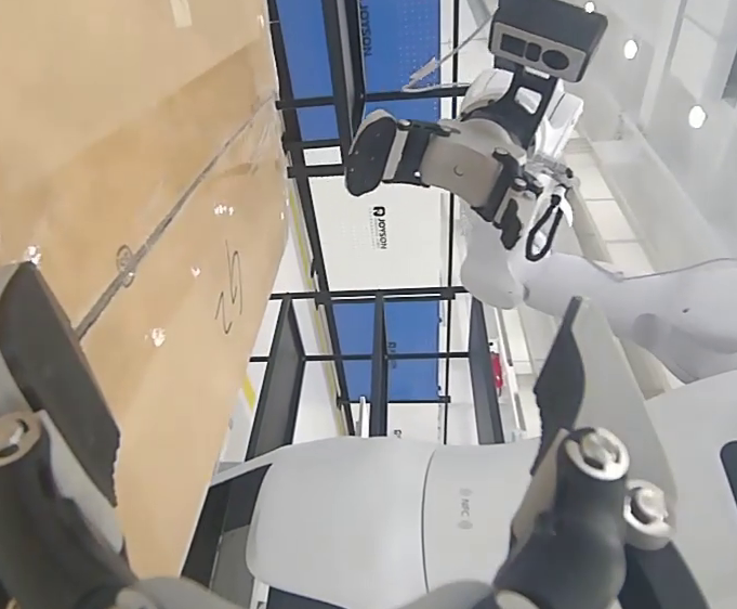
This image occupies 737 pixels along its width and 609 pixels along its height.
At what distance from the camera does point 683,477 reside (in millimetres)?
442

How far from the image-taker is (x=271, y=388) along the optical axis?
63.81 inches

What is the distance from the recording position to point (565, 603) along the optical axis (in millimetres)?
64

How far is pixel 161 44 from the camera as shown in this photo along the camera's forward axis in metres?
0.177

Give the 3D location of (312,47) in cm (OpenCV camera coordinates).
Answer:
(-31.1, -144.1, 282.4)

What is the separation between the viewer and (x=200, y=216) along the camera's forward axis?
217 mm

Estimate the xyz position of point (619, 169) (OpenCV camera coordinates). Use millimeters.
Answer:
(2529, -1359, 5367)

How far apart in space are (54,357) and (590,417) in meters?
0.094

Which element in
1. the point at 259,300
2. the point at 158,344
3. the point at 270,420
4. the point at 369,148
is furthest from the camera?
the point at 270,420

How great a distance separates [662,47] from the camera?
16.649 ft

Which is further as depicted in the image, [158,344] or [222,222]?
[222,222]

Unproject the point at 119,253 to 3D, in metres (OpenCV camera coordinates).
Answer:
(-0.076, -0.016, 0.152)

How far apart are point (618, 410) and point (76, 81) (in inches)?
5.80

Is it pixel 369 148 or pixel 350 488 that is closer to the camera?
pixel 369 148

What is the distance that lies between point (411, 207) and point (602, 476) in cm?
344.0

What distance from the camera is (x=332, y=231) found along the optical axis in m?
3.600

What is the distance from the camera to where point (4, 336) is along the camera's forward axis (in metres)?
0.077

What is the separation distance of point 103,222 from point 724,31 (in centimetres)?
582.5

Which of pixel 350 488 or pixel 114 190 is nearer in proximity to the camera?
pixel 114 190

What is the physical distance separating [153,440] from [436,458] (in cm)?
43.1

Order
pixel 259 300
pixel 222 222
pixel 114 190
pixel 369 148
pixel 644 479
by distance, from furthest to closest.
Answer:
pixel 369 148, pixel 259 300, pixel 222 222, pixel 114 190, pixel 644 479

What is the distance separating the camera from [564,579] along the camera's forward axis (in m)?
0.066

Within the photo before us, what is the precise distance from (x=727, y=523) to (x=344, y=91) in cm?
87.0
